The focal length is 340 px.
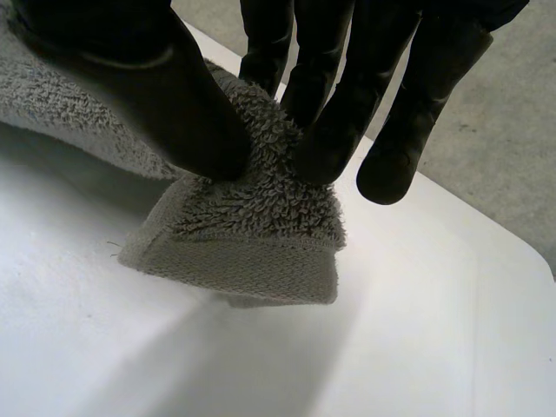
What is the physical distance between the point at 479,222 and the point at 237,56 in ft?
1.924

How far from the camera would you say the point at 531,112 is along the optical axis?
21.16 inches

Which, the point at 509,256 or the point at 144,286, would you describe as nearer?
the point at 144,286

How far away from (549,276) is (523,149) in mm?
205

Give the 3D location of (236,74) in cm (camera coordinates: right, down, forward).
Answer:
(-7.3, -25.0, 65.1)

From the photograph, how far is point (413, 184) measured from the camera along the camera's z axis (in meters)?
0.577

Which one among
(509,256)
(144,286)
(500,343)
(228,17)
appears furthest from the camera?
(228,17)

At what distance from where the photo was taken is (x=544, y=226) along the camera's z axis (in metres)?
0.577

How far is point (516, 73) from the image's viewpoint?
0.530m

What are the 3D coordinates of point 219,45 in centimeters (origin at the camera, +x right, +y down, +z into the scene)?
(-12.3, -35.3, 75.3)

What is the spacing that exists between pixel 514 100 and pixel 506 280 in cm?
29.7

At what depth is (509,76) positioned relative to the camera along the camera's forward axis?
536mm

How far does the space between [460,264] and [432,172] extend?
0.896 ft

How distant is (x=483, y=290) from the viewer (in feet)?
1.268

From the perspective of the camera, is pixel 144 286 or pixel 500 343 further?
pixel 500 343

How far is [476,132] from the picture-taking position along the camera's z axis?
583mm

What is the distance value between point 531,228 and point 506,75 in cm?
26.3

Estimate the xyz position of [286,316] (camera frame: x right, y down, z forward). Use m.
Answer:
(0.008, 0.076, 0.234)

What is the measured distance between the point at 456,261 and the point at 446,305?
0.107 meters

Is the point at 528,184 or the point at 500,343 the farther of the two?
the point at 528,184

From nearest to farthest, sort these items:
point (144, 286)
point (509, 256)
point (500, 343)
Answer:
1. point (144, 286)
2. point (500, 343)
3. point (509, 256)

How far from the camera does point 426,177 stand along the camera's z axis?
2.086 feet

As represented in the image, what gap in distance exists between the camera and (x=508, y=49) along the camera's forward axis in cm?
52.6
